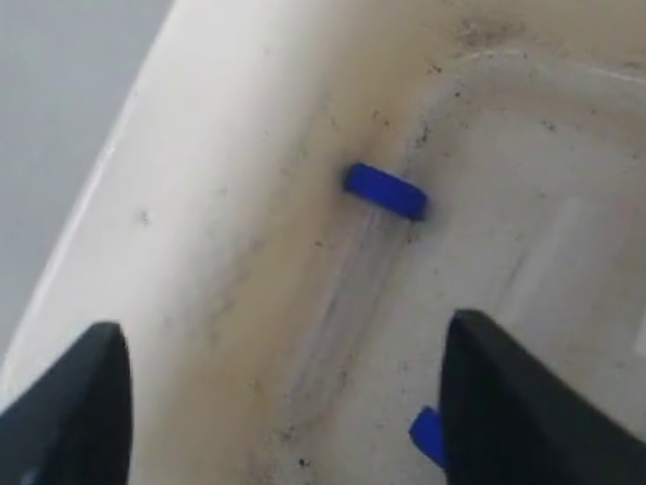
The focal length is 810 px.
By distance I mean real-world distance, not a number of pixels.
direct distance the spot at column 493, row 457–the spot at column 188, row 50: 18 cm.
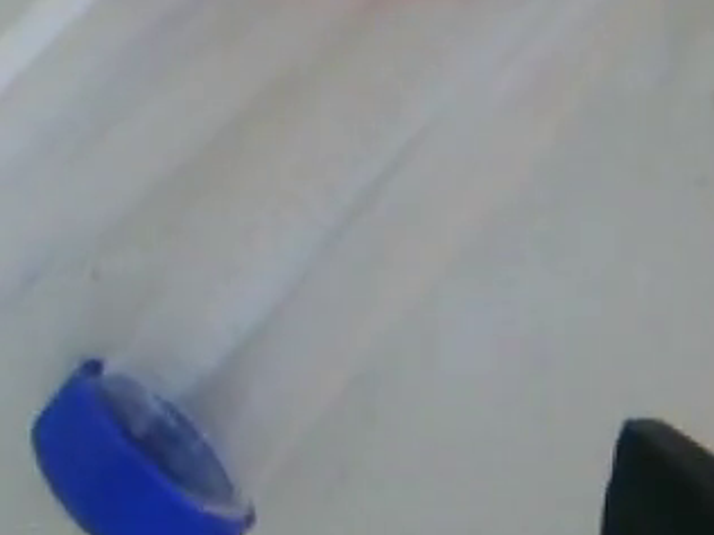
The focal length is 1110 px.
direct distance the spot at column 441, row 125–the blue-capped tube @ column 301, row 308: 4 cm.
